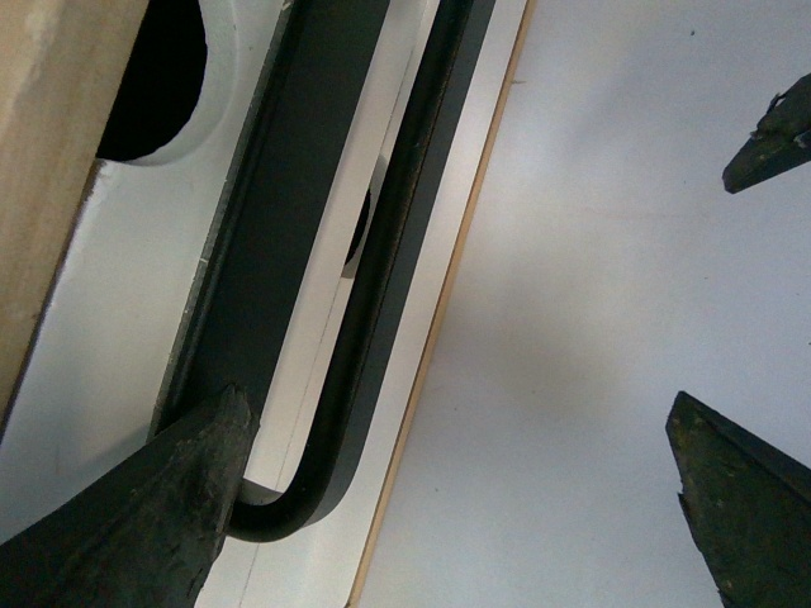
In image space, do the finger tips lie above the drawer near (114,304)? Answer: no
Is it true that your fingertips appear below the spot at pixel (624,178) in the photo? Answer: yes
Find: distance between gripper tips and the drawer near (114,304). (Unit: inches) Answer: 2.5
